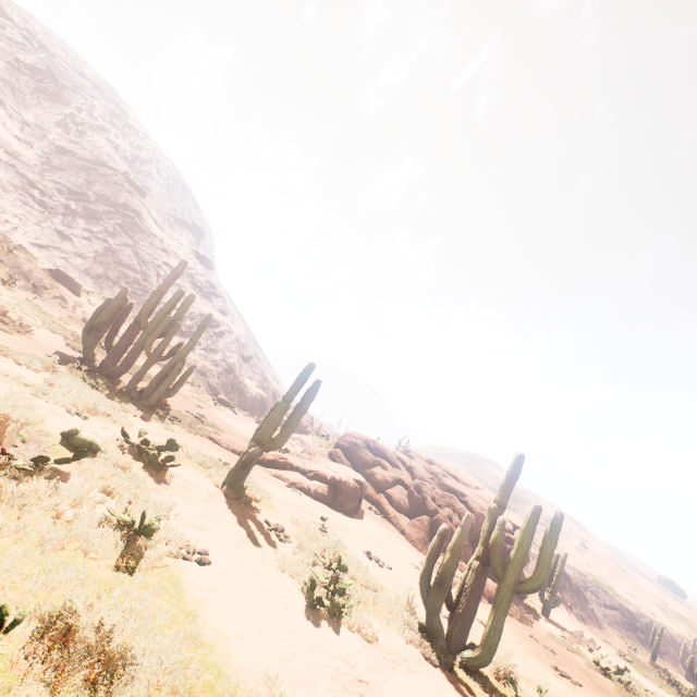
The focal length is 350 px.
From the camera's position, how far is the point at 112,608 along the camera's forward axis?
2795 millimetres

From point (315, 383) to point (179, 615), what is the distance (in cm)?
583

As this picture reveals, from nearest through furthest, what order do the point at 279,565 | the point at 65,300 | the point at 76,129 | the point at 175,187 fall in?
the point at 279,565 < the point at 65,300 < the point at 76,129 < the point at 175,187

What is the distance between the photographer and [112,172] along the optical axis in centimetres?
5366

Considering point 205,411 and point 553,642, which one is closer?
point 553,642

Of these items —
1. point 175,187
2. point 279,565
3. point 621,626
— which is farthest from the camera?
point 175,187

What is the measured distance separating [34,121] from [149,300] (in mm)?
62187

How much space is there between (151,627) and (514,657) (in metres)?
8.98

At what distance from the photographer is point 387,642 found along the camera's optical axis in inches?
209

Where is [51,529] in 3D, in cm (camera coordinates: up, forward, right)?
(-173, 332, -283)

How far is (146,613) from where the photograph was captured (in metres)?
2.96

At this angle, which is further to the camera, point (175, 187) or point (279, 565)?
point (175, 187)

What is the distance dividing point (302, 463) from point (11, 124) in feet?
210

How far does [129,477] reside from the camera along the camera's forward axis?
516 cm

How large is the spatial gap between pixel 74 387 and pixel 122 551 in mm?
6369

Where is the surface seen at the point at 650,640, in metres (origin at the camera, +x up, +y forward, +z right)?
(-23.45, 27.95, 24.24)

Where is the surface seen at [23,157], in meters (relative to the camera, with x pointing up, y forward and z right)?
(22.59, 41.19, -38.42)

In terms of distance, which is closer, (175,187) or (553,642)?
(553,642)

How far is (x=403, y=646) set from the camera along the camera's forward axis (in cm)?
544

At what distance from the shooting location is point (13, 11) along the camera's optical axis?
61.0m

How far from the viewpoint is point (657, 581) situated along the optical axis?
7275 centimetres

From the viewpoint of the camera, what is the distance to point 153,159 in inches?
2790

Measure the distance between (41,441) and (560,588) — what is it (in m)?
35.3
